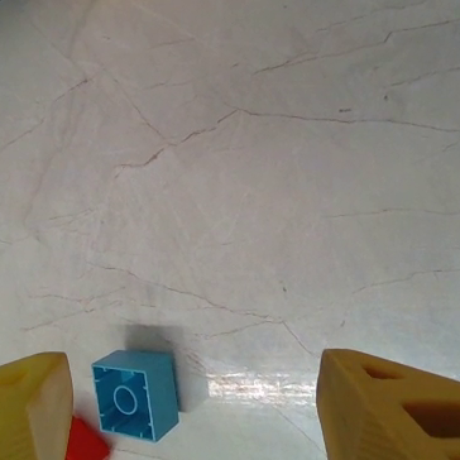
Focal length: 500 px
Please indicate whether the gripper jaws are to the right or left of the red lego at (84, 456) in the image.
right
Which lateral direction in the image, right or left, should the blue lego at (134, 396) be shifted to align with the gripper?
right
